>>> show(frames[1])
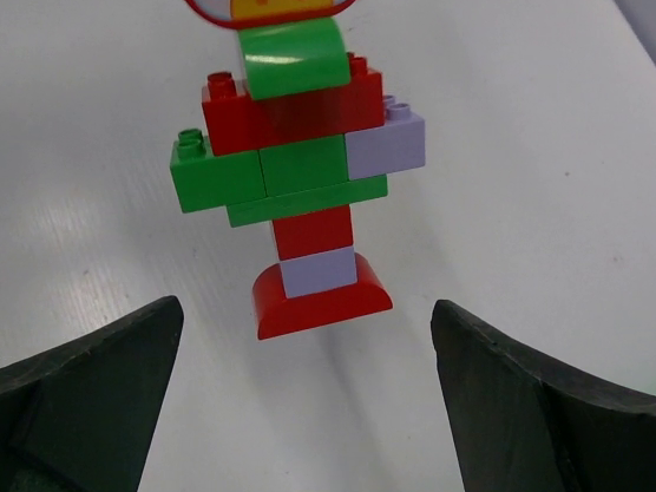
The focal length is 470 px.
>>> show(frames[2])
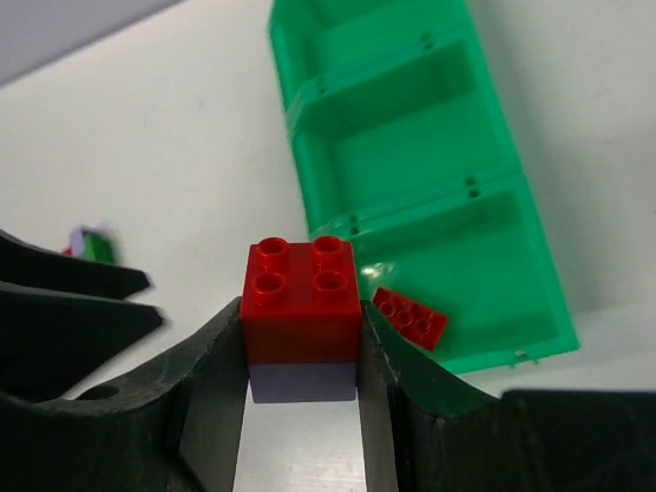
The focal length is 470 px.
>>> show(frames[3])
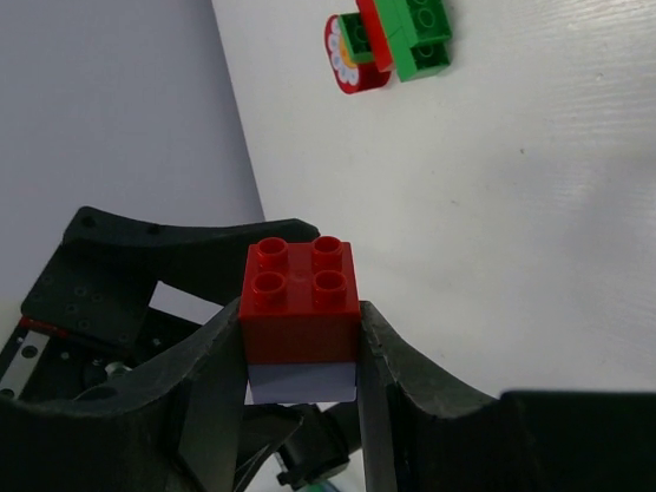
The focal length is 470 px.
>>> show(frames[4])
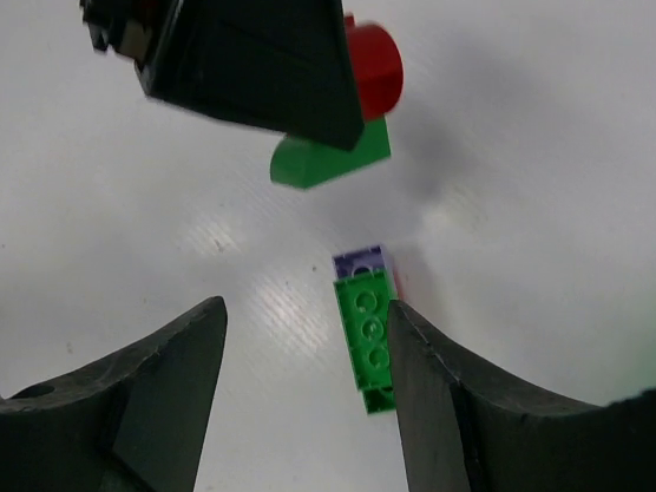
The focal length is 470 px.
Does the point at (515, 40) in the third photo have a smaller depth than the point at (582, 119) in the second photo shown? yes
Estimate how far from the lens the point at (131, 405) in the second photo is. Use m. ~0.065m
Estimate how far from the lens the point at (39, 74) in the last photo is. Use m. ~0.408m
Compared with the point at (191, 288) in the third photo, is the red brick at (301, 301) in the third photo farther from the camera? no
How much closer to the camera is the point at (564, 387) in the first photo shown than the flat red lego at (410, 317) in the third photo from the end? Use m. 0.296m
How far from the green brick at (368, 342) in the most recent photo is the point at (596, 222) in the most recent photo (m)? ~0.152m
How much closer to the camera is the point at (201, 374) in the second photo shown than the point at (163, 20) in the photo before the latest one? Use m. 0.598m
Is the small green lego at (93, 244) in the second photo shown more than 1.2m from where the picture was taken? no
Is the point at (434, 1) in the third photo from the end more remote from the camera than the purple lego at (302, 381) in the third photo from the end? yes
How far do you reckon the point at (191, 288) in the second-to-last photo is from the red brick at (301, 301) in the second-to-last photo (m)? ~0.116m
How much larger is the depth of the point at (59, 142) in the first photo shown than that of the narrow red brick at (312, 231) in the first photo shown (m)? ~0.162m
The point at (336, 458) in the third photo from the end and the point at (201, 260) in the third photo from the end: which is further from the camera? the point at (201, 260) in the third photo from the end
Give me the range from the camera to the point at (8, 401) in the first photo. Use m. ~0.069m
